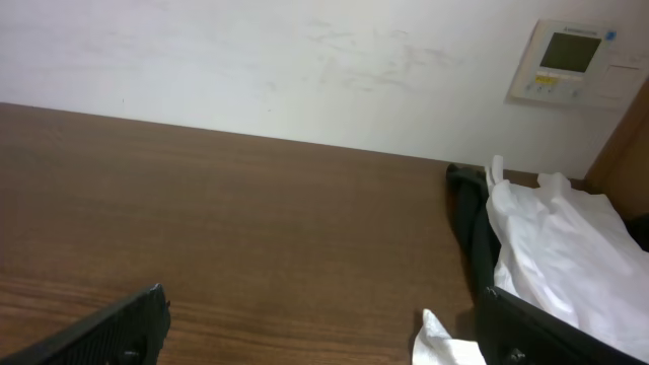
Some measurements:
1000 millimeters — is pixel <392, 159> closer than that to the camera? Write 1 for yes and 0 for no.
1
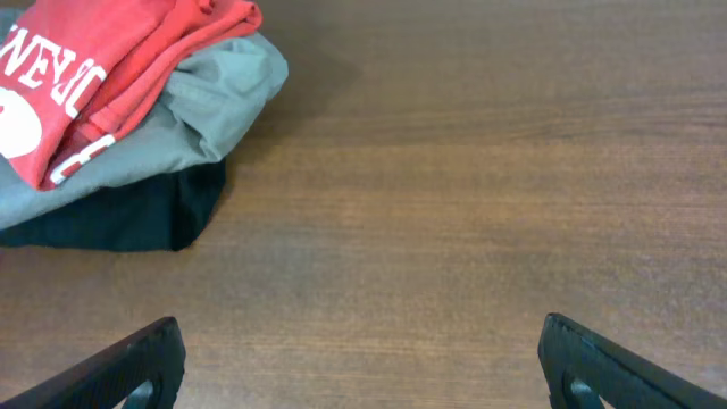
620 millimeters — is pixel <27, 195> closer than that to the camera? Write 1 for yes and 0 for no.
1
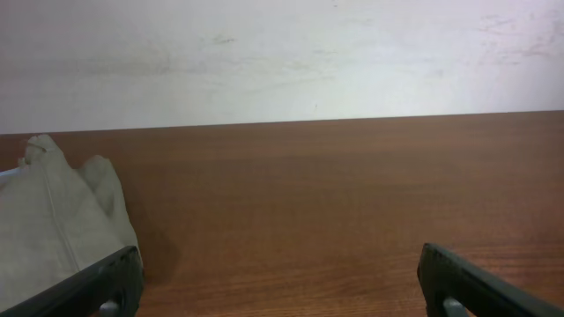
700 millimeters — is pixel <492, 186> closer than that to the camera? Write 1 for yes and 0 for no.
1
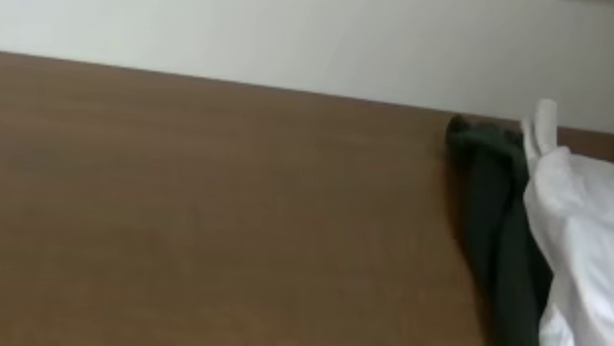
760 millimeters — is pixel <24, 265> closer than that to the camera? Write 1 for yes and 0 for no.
1
